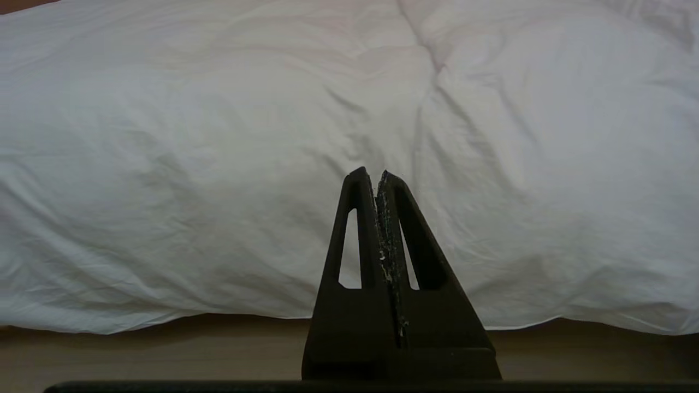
- Compute the depth of the spot at pixel [619, 364] in camera coordinates. Tell me briefly.
- The spot at pixel [619, 364] sits 710 mm from the camera.
- does the camera sit more than 380 mm from the spot at pixel [42, 188]
Answer yes or no.
- Yes
- Length of the straight line joining the spot at pixel [395, 141] and the spot at pixel [537, 47]? Answer in a sentence.
- The distance of the spot at pixel [395, 141] from the spot at pixel [537, 47] is about 267 mm.
- Can you tell how far the spot at pixel [395, 141] is from the camera? Answer in a sentence.
- Looking through the camera, the spot at pixel [395, 141] is about 515 mm away.
